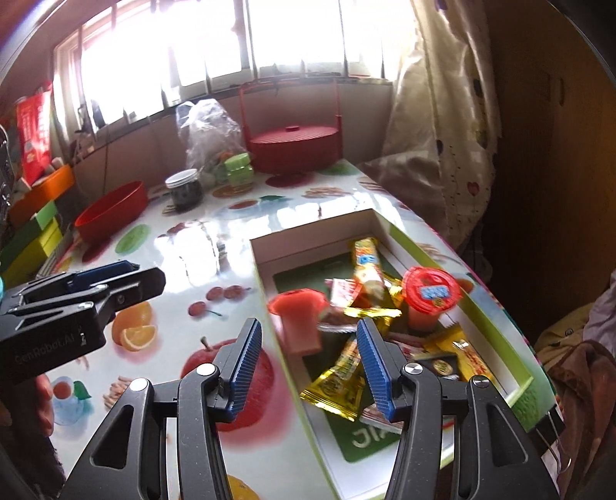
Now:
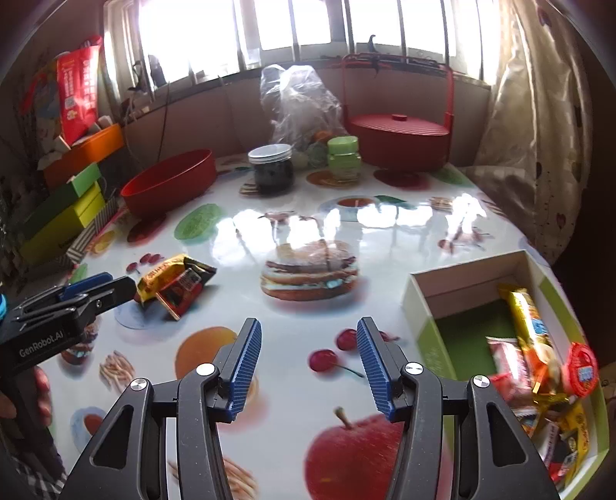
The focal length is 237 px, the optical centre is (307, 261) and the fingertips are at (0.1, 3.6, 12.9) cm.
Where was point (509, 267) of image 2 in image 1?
[361, 225]
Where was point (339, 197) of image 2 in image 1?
[231, 204]
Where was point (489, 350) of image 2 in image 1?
[329, 289]
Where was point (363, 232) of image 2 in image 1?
[242, 225]
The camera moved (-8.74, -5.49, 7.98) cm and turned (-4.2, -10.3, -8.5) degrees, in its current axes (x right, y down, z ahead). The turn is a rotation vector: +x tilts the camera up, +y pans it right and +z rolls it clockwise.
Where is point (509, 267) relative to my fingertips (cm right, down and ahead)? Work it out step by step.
Same point in image 1: (361, 225)
Lens distortion: too large to triangulate
Depth by eye ~ 17.5 cm
Right of the camera ~ 20.6 cm
Down from the camera ~ 0.6 cm
Offset = (right, down, depth) - fingertips = (20.6, 0.6, 17.5) - (0.1, 3.6, 12.9) = (20.5, -3.0, 4.6) cm
Between the fingers? no
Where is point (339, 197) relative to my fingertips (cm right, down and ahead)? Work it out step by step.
Same point in image 1: (231, 204)
Lens distortion: too large to triangulate
Depth by eye ~ 32.4 cm
Right of the camera ~ 4.5 cm
Down from the camera ~ -9.0 cm
Offset = (right, down, depth) - fingertips = (4.5, -9.0, 32.4) - (0.1, 3.6, 12.9) = (4.4, -12.6, 19.5) cm
Between the fingers? no
